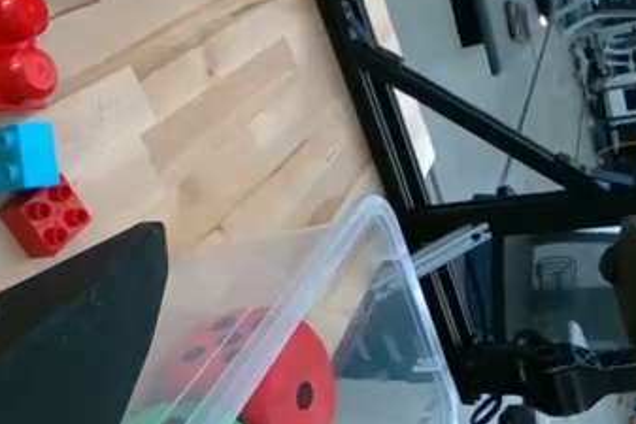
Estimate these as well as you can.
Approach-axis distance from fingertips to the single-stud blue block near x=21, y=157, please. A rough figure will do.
17 cm ahead.
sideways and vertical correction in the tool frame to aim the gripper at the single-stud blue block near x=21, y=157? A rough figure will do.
To line the gripper up with the single-stud blue block near x=21, y=157 in its own frame, it should move 16 cm left and 5 cm down.
